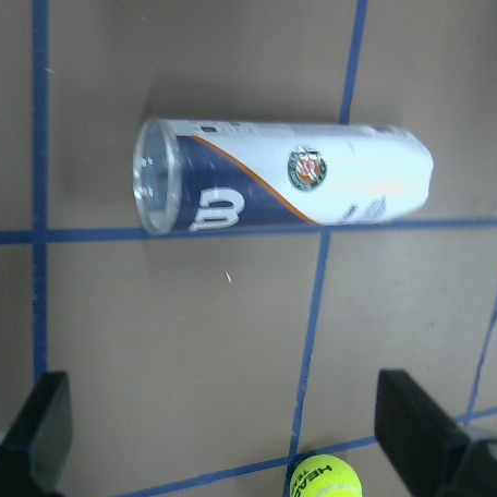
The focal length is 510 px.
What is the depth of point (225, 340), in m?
0.43
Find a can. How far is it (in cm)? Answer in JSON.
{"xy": [204, 174], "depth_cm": 30.4}
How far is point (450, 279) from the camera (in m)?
0.52
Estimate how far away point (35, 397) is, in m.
0.13
